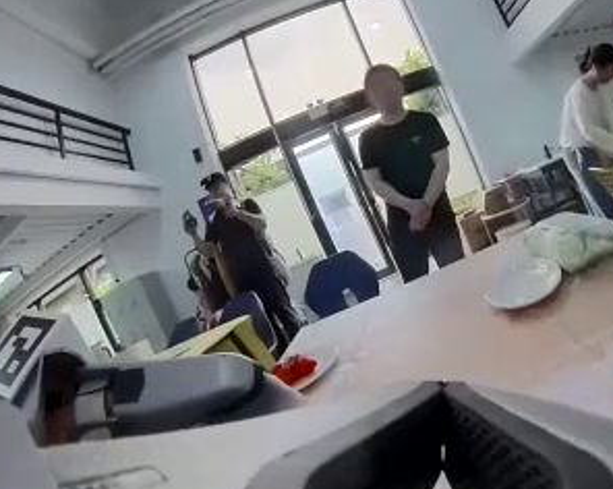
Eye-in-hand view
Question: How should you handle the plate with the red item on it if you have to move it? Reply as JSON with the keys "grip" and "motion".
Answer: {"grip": "hold the rim gently but firmly, without touching the red item", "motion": "keep it level and move slowly so nothing slides off"}

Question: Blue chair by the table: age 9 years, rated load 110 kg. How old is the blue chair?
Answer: 9 years

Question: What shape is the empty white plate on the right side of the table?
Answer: Round

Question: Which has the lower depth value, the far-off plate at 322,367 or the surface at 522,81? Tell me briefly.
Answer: The far-off plate at 322,367, I think.

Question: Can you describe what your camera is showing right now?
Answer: A tilted view over a pale table with plates and a plastic bag on it, with people standing in a bright room with tall windows and glass doors behind.

